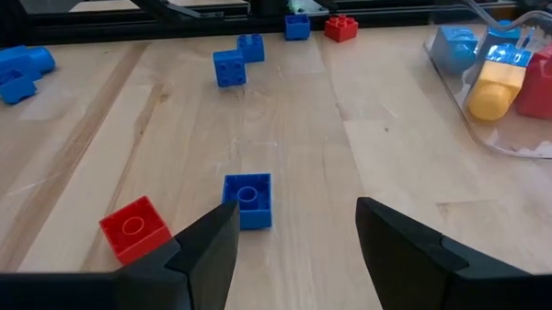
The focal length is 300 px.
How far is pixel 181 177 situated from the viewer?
0.781 feet

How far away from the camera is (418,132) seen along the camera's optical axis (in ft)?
0.884

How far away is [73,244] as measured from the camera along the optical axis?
19.6 centimetres

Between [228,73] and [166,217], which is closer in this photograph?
[166,217]

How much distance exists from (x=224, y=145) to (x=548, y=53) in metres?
0.300

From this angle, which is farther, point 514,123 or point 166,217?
point 514,123

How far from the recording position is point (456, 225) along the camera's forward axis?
0.200m

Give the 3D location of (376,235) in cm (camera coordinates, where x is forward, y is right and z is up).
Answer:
(9.0, 3.0, -2.4)

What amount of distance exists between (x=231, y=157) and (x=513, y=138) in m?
0.245

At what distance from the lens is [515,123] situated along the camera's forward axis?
0.274 m

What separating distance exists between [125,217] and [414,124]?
0.822 feet

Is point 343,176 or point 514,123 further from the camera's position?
point 514,123

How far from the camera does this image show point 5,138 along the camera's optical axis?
0.279 meters

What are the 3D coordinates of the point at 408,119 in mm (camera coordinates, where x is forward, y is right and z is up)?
(284, 125, 34)

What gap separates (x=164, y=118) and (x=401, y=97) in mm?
243

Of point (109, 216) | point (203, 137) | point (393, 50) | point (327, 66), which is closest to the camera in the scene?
point (109, 216)

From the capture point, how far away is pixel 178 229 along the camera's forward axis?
20.3 cm

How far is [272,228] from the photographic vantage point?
20.2 centimetres

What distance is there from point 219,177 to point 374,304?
139 millimetres

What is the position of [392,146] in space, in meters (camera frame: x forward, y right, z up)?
(0.257, 0.100, 0.007)

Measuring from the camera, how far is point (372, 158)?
9.73 inches

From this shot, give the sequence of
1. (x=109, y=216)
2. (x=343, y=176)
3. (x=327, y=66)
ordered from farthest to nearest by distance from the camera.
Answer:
(x=327, y=66) > (x=343, y=176) > (x=109, y=216)

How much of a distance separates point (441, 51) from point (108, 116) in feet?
1.211
